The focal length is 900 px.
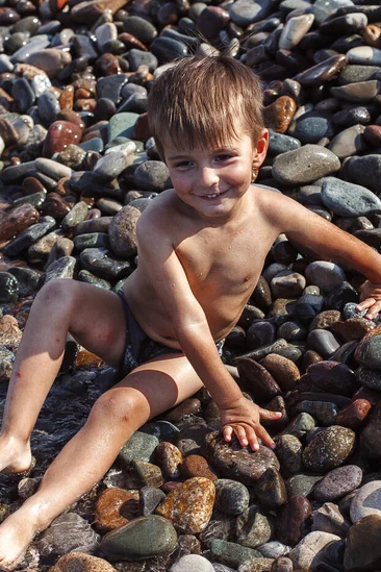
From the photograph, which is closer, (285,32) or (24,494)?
(24,494)

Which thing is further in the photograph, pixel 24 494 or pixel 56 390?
pixel 56 390

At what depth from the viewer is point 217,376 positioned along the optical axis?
11.9ft

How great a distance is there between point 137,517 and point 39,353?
803mm

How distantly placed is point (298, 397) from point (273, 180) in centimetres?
174

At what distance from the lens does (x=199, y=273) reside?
3865 millimetres

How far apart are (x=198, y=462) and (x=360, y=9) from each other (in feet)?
11.8

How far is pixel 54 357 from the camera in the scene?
12.2 ft

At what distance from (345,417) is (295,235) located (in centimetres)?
93

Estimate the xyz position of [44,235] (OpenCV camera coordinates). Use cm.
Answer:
(-91, -31, 555)

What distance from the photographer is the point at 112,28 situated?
25.0 ft

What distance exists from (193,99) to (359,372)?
1287 millimetres

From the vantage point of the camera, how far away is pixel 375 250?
14.1ft

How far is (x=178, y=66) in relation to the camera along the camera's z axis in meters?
3.60

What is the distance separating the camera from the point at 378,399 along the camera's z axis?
3.58 m

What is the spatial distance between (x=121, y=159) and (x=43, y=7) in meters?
3.55

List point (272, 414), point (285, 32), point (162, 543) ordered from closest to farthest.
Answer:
point (162, 543) < point (272, 414) < point (285, 32)

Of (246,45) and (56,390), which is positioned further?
(246,45)

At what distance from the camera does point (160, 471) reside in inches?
143

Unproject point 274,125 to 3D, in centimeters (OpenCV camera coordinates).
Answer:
(52, -100, 559)

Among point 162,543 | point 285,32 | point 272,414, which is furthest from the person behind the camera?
point 285,32

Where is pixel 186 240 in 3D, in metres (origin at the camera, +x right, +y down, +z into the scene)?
(-0.02, -0.19, 3.77)

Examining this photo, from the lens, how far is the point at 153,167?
5.52 m
